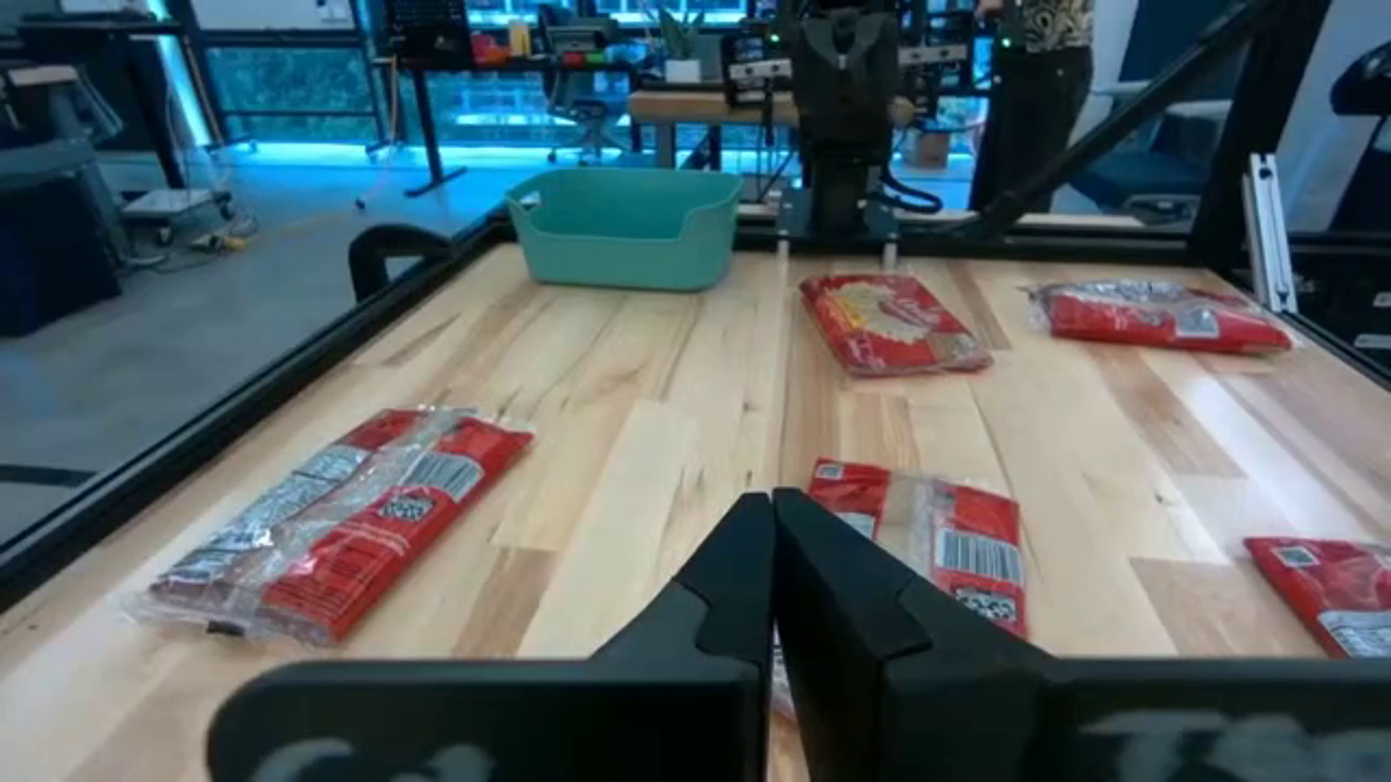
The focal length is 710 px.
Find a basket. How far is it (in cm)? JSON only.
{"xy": [663, 205], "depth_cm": 70.6}
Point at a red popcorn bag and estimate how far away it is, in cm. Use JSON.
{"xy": [892, 333], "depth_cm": 50.6}
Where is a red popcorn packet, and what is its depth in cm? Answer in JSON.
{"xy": [1331, 574], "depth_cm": 29.8}
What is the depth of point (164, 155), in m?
3.773
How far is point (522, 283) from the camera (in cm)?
65.5
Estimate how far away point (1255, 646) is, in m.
0.281
